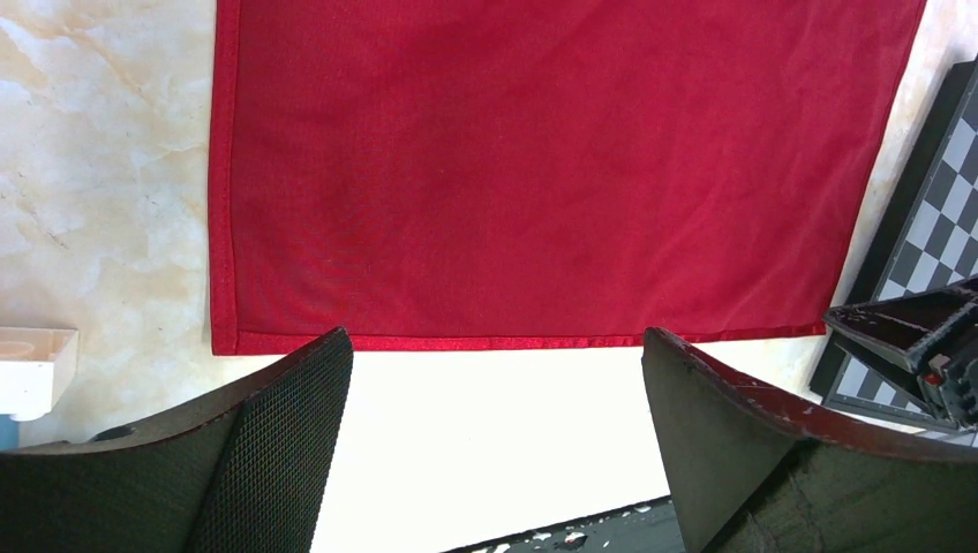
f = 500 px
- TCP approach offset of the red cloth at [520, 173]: 12.9 centimetres
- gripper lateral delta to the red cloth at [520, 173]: 1.2 centimetres right
